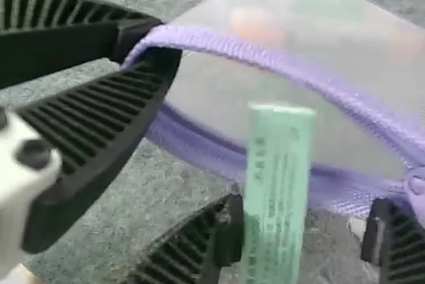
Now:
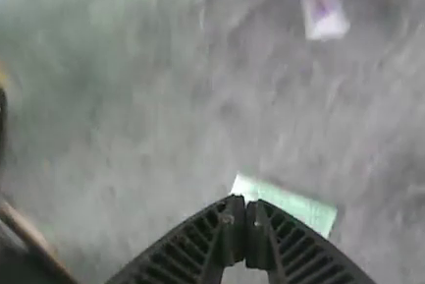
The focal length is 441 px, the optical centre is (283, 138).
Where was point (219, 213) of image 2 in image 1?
on the gripper
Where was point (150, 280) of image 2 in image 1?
on the gripper
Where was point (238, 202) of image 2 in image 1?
on the gripper
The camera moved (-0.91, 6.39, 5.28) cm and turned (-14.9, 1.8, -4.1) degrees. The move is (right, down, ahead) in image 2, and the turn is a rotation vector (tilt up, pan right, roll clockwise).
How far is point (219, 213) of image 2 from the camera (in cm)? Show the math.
Match in image 1: it moves with the camera, so can't triangulate
Depth ≈ 12.2 cm
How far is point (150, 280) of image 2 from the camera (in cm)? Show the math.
Match in image 1: it moves with the camera, so can't triangulate
Depth ≈ 9.3 cm
